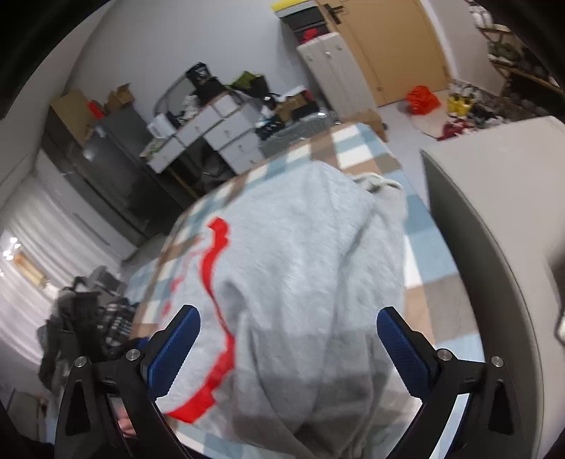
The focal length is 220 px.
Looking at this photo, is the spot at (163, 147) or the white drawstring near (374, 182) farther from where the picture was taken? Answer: The spot at (163, 147)
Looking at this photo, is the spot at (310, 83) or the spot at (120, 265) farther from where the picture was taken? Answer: The spot at (120, 265)
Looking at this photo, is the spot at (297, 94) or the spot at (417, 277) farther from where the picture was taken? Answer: The spot at (297, 94)
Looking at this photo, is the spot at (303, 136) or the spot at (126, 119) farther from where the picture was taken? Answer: The spot at (126, 119)
